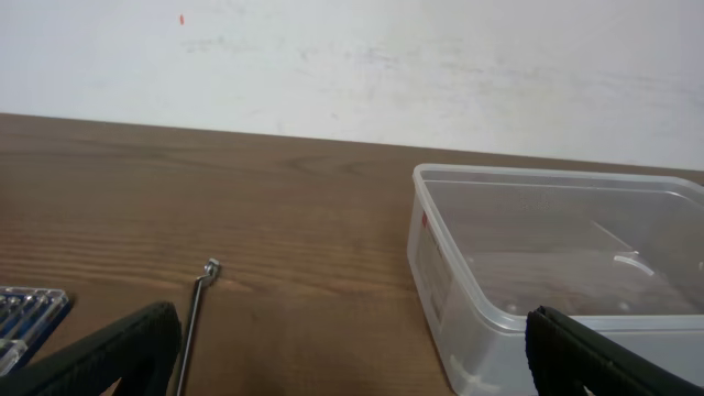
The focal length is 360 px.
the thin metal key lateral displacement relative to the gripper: left: 13 cm
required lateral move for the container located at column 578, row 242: right
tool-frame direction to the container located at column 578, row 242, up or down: down
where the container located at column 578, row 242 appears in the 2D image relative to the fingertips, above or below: above
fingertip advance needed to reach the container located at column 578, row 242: 28 cm
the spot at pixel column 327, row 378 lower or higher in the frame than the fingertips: lower
